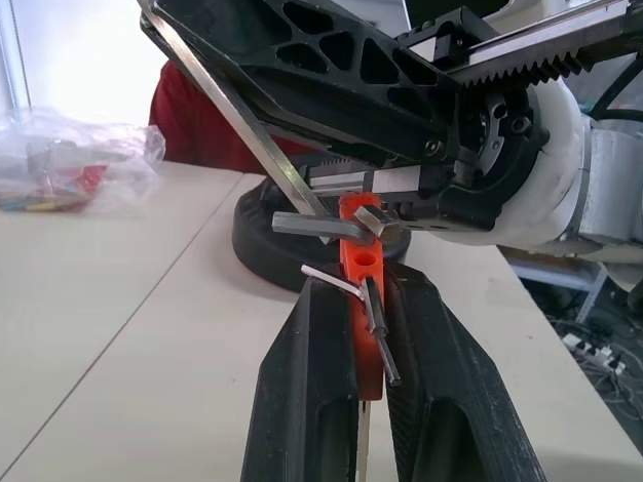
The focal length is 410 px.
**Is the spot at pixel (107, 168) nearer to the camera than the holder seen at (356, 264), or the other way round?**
the holder seen at (356, 264)

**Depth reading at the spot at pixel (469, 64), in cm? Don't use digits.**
ten centimetres

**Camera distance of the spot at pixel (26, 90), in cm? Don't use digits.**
eighty-four centimetres

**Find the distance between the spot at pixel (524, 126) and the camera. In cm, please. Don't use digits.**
ten centimetres

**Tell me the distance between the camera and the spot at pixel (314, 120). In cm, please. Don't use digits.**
eight centimetres

